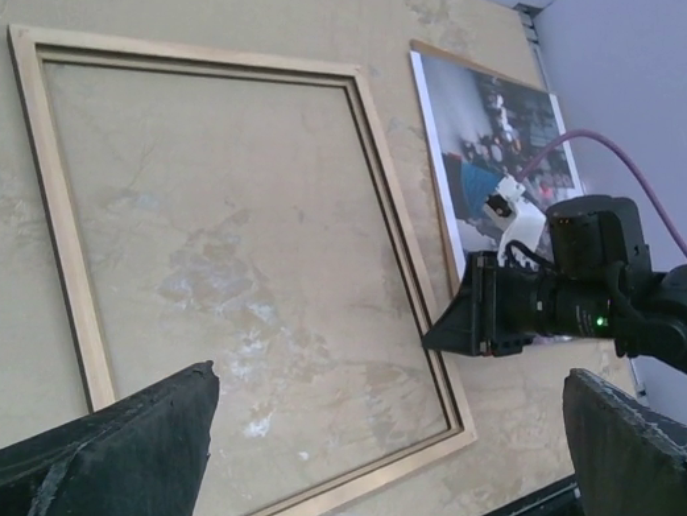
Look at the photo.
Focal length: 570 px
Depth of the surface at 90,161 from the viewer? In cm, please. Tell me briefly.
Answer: Close to 49.5 centimetres.
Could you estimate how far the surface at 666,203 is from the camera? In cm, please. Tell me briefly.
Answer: It's roughly 78.3 centimetres from the lens.
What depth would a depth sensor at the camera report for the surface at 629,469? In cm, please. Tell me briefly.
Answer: 9.3 centimetres, roughly.
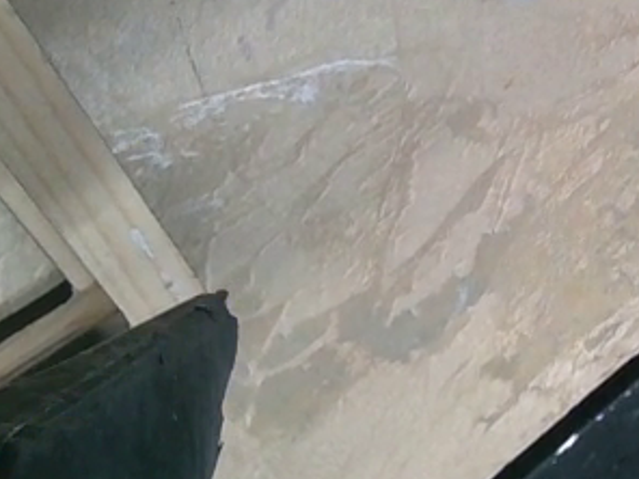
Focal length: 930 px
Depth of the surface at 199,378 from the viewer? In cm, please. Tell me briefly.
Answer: Close to 14.1 centimetres.
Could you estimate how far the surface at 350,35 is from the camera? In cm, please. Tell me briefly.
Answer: It's roughly 20.8 centimetres from the lens.
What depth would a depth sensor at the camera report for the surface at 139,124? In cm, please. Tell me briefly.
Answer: 19.7 centimetres, roughly.
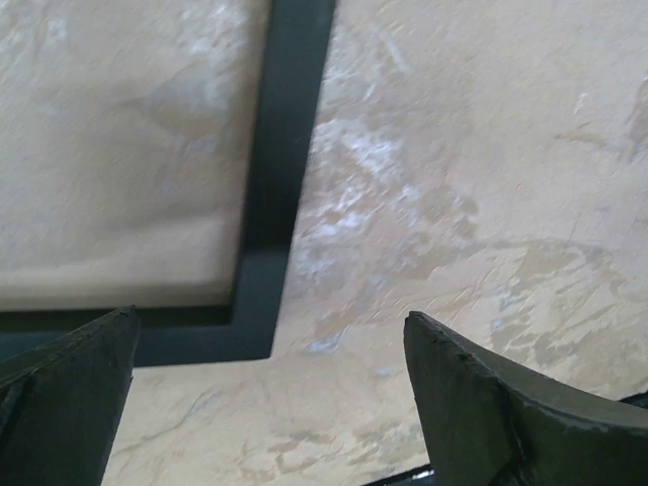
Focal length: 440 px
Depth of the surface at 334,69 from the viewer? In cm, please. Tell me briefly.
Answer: Close to 16.2 centimetres.
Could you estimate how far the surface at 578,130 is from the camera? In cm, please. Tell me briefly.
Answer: It's roughly 21.6 centimetres from the lens.
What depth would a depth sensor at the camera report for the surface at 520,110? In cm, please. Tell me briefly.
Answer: 19.9 centimetres, roughly.
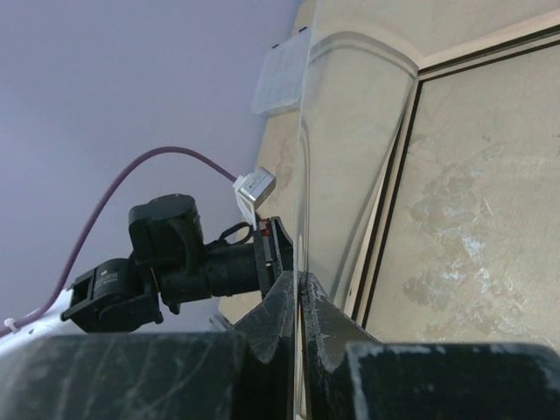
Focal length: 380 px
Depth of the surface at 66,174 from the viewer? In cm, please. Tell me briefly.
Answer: Close to 70.3 centimetres.
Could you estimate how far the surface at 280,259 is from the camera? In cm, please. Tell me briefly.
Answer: It's roughly 41.8 centimetres from the lens.
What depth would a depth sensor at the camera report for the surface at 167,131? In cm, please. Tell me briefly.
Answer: 77.1 centimetres, roughly.
